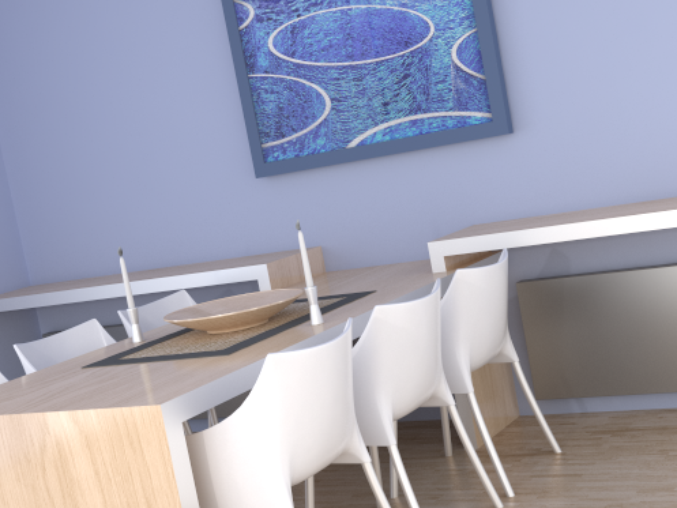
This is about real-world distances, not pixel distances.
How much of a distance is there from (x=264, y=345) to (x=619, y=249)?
177 cm

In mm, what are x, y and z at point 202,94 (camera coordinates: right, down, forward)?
(-637, -745, 5678)

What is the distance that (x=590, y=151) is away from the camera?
480 cm

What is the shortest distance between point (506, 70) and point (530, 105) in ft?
0.58

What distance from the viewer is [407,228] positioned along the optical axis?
5.26 metres

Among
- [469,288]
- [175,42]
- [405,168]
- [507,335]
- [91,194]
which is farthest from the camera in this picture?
[91,194]

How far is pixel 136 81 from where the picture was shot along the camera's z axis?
5850mm

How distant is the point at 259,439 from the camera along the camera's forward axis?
10.2ft

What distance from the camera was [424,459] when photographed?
4747 millimetres

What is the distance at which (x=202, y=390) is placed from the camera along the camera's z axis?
126 inches

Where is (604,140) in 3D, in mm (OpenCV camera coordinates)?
(1049, -446, 4768)

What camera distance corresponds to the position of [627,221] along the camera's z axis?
4.31m

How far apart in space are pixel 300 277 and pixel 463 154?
90 centimetres

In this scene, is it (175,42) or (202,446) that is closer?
(202,446)

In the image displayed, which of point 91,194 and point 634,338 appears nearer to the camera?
point 634,338

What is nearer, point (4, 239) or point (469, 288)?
point (469, 288)

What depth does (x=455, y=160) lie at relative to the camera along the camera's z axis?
5.10 m

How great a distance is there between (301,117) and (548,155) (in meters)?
1.13

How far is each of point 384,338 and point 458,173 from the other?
165cm

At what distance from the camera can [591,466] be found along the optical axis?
4.25m

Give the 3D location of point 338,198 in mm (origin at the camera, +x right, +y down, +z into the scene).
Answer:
(1, -249, 5408)

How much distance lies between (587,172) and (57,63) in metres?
2.78

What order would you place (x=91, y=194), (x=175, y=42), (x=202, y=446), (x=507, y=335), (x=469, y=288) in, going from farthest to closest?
(x=91, y=194), (x=175, y=42), (x=507, y=335), (x=469, y=288), (x=202, y=446)
